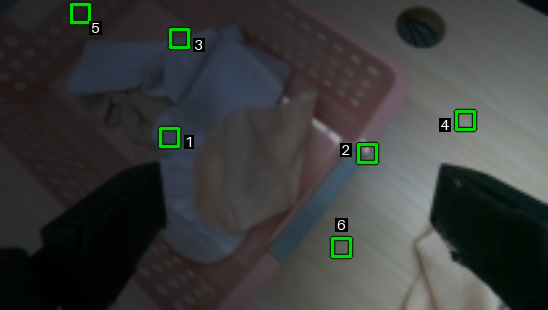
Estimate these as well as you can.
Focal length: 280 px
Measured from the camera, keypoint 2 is 17.0 cm away.
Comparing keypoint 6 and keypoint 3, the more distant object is keypoint 3.
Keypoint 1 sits 23.4 cm from the camera.
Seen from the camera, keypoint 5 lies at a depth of 26.4 cm.
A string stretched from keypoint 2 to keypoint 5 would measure 29.0 cm.
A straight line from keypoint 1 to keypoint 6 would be 17.1 cm long.
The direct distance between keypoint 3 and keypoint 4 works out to 29.2 cm.
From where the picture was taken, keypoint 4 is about 25.7 cm away.
